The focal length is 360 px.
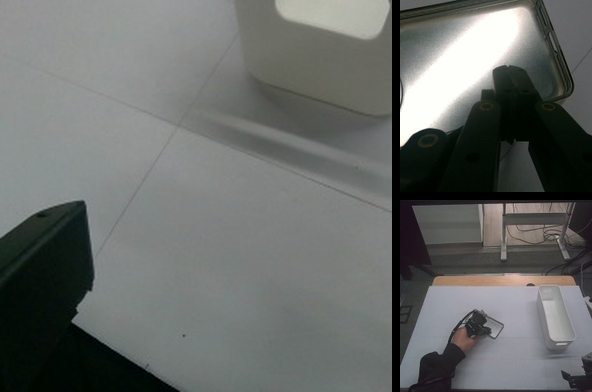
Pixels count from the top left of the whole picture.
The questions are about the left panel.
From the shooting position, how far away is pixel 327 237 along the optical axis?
158 mm

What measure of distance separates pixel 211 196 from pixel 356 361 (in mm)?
96

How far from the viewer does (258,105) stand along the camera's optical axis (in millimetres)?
190

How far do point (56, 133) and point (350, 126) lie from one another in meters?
0.16

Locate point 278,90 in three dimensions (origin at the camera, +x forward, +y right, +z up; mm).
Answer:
(190, 45, 58)

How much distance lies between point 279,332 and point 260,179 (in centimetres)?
7.2

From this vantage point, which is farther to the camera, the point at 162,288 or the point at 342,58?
the point at 162,288

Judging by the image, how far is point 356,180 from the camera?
165 mm

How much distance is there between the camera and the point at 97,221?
7.23 inches

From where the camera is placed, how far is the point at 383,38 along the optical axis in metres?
0.12

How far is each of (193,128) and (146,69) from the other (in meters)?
0.05

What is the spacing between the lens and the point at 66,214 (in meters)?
0.09

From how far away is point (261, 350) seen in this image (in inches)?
5.81

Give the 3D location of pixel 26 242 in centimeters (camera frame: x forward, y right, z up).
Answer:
(7.2, -3.2, -0.9)

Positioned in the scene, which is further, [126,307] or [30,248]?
[126,307]

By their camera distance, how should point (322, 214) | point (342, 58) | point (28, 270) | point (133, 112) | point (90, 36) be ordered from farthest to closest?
point (90, 36) > point (133, 112) > point (322, 214) > point (342, 58) > point (28, 270)

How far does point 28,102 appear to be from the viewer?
0.720ft

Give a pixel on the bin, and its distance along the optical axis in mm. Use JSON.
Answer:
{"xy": [342, 74], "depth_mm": 151}
